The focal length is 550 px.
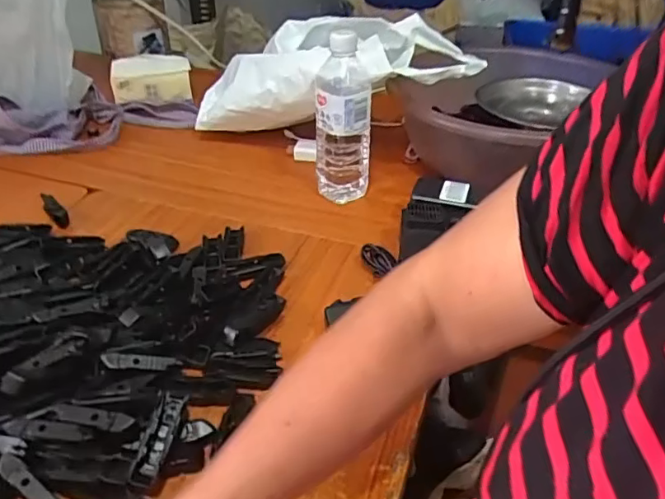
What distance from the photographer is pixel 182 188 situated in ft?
2.46

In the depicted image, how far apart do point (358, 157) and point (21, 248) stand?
0.40 metres

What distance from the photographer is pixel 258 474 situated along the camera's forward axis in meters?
0.30

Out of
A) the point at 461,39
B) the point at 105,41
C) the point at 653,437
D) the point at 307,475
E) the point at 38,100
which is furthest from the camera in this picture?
the point at 461,39

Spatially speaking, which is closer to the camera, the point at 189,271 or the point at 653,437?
the point at 653,437

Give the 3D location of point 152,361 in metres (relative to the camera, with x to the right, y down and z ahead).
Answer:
(-0.154, 0.096, 0.471)

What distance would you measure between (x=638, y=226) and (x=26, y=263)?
1.839 feet

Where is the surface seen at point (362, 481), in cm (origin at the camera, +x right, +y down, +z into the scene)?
(2.2, 17.4, 41.0)

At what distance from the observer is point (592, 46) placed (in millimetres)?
1454

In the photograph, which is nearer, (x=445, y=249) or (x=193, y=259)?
(x=445, y=249)

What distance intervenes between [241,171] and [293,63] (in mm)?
167

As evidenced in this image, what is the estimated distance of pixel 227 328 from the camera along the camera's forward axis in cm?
50.0

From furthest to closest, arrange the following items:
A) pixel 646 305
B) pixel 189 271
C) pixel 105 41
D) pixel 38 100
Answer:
pixel 105 41, pixel 38 100, pixel 189 271, pixel 646 305

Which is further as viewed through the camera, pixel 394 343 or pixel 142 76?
pixel 142 76

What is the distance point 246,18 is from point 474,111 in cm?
66.3

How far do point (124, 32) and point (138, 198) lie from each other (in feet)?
1.55

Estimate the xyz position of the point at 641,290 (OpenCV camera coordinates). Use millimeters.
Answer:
(121, 16, 214)

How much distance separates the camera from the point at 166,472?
0.40m

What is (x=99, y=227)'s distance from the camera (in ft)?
2.23

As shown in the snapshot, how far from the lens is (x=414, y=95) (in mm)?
853

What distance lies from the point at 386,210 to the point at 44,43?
1.873 ft

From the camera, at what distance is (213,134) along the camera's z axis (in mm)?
857

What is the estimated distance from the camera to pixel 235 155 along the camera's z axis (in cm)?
83.0
